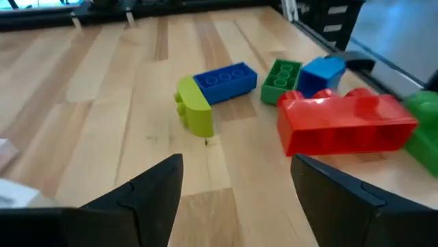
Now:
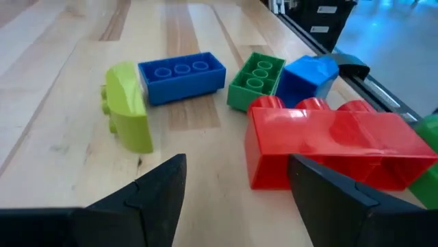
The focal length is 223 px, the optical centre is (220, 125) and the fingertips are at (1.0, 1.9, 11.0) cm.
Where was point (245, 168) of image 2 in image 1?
[280, 141]
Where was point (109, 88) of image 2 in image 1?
[183, 94]
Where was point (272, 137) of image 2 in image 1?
[299, 119]
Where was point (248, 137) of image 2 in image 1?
[280, 121]
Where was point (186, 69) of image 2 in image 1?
[228, 77]
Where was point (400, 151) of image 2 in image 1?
[392, 120]
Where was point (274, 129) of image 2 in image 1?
[300, 113]
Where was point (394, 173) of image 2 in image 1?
[389, 137]
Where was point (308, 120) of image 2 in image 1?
[323, 105]
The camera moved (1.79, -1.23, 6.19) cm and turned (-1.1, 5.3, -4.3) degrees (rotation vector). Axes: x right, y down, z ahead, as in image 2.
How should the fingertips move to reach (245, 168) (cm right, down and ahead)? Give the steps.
Same point in image 1: (280, 141)
Lens distortion: small
Without the rotation = (280, 141) rotated by (1.1, -5.3, 4.3) degrees = (257, 140)
Parallax in y = 140 − 168 = -28 px
Pixels from centre = 140 − 125 = 15 px
Depth = (focal length × move down − pixels from centre × move ahead) / parallax = (223 × (-1.23) − 15 × 6.19) / (-28) = (-274.29 − 92.85) / (-28) = -367.14 / (-28) = 13.1 cm
Right of the camera = (x − centre x) × depth / focal length = (245 − 220) × 13.1 / 223 = 1.5 cm
Down from the camera = (y − centre y) × depth / focal length = (168 − 125) × 13.1 / 223 = 2.5 cm
Offset = (right, down, depth) − fingertips = (1.5, 2.5, 13.1) − (1.0, 1.9, 11.0) = (0.5, 0.6, 2.1) cm
Is that point where the fingertips would close? no
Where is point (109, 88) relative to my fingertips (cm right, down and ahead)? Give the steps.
Same point in image 1: (183, 94)
Lens distortion: small
Without the rotation = (183, 94) rotated by (1.1, -5.3, 4.3) degrees = (164, 85)
Parallax in x = 164 − 109 = 55 px
Pixels from centre = 164 − 220 = -56 px
Depth = (focal length × move right − pixels from centre × move ahead) / parallax = (223 × 1.79 − (-56) × 6.19) / 55 = (399.17 − (-346.64)) / 55 = 745.81 / 55 = 13.6 cm
Right of the camera = (x − centre x) × depth / focal length = (109 − 220) × 13.6 / 223 = -6.8 cm
Down from the camera = (y − centre y) × depth / focal length = (88 − 125) × 13.6 / 223 = -2.3 cm
Offset = (right, down, depth) − fingertips = (-6.8, -2.3, 13.6) − (1.0, 1.9, 11.0) = (-7.8, -4.2, 2.6) cm
Is that point where the fingertips would close? no
